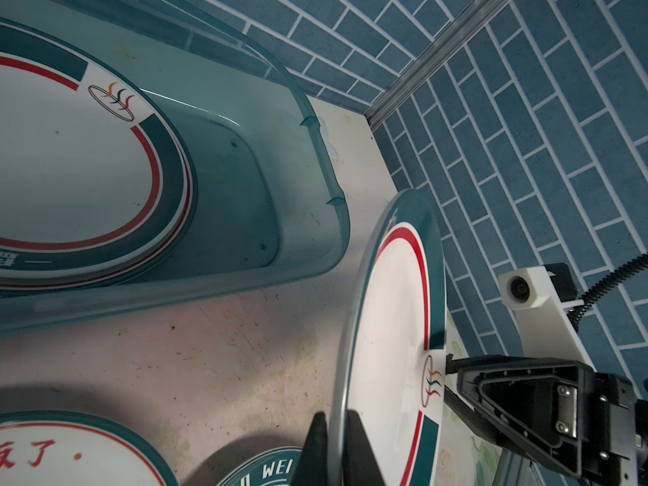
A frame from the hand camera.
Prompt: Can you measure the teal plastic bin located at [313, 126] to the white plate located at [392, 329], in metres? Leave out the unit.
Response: 0.255

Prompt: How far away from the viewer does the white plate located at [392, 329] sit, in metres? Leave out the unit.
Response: 0.151

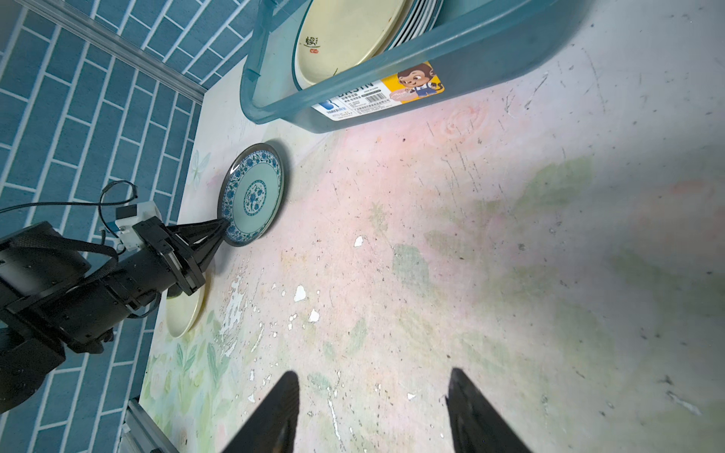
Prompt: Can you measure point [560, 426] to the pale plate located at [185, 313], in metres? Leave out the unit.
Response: 0.540

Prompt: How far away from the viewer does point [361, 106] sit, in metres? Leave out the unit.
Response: 0.248

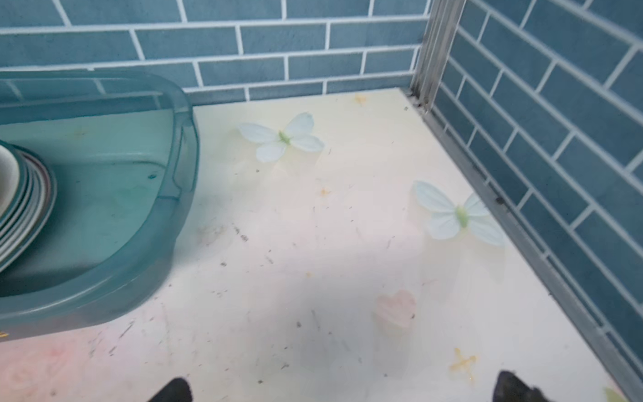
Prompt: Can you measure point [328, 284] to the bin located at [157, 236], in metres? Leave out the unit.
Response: 0.151

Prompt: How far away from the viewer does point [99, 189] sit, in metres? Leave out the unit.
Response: 0.345

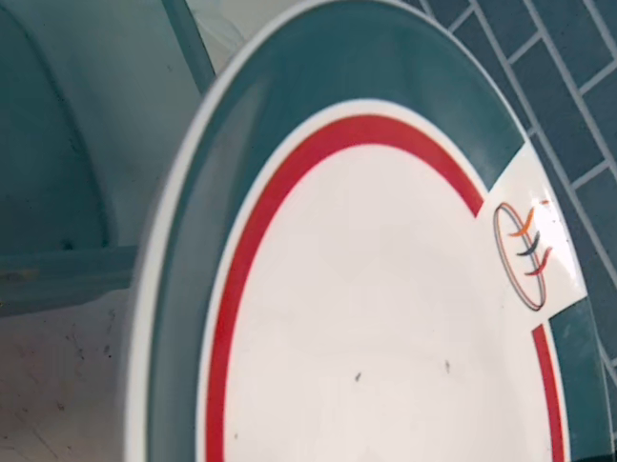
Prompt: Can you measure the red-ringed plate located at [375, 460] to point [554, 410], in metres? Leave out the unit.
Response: 0.095

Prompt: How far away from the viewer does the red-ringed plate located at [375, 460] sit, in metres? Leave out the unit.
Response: 0.135

